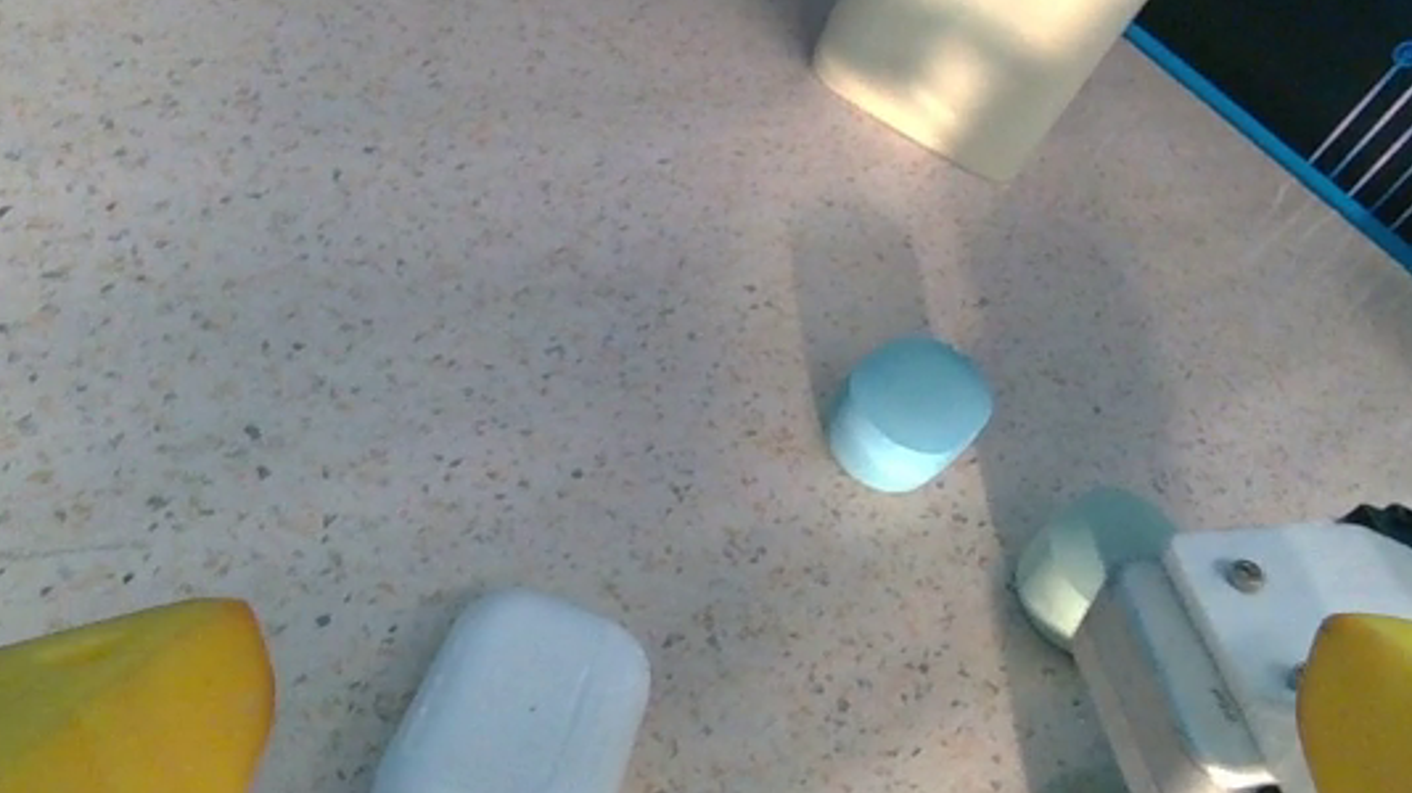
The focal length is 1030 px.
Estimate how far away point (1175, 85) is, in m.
0.732
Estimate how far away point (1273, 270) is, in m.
0.563
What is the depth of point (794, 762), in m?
0.239
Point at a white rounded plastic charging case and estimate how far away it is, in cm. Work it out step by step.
Position in the image: (498, 778)
Edge pixels: (412, 703), (618, 792)
Apparent size = sqrt((618 - 412)^2 + (792 - 703)^2) = 224 px
Actual size ≈ 4.4 cm
Distance from the camera = focal length * actual size / apparent size = 1030 * 4.4 / 224 = 20.2 cm
